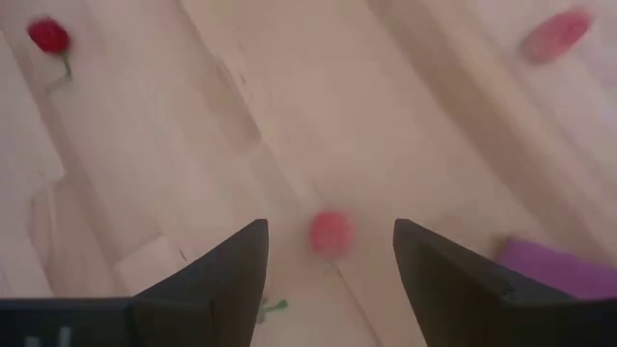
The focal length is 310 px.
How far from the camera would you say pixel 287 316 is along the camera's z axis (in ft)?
0.65

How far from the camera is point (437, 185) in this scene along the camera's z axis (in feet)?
0.64

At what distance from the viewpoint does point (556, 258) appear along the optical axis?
17.6cm

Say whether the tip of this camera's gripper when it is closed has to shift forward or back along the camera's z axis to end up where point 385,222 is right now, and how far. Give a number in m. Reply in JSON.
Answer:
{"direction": "forward", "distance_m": 0.088}

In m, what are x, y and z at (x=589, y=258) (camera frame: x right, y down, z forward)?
(0.165, 0.049, 0.180)

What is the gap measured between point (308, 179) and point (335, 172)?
19 mm

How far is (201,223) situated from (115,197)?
6.9 cm

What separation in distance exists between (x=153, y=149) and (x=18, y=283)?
139 mm

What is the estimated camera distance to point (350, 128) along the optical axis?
20.8 cm

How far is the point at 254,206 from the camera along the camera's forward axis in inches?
8.26

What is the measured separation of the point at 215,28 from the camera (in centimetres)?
23.0

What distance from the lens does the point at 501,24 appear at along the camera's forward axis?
0.666 feet

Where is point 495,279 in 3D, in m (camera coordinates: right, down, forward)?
(0.039, 0.022, 0.065)

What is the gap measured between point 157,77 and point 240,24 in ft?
0.24

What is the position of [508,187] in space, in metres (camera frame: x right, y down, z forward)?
(0.124, 0.008, 0.190)

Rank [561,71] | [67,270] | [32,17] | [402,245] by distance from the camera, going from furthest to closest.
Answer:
[32,17], [67,270], [561,71], [402,245]

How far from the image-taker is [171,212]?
21.7 centimetres

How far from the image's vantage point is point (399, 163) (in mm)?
201

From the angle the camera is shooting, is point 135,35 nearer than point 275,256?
No

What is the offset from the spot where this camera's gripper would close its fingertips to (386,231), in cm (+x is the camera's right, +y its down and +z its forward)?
(4.0, 1.7, 8.8)

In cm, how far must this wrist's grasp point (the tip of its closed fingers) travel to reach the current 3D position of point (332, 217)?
9.3

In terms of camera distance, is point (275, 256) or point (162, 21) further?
point (162, 21)

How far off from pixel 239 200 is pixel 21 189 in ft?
0.57

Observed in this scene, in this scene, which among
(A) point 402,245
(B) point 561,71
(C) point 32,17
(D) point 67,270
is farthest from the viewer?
(C) point 32,17

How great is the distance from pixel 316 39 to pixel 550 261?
0.20 meters

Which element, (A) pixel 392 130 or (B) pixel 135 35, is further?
(B) pixel 135 35

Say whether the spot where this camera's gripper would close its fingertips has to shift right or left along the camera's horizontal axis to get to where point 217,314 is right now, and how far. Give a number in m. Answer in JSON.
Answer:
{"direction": "left", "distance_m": 0.027}
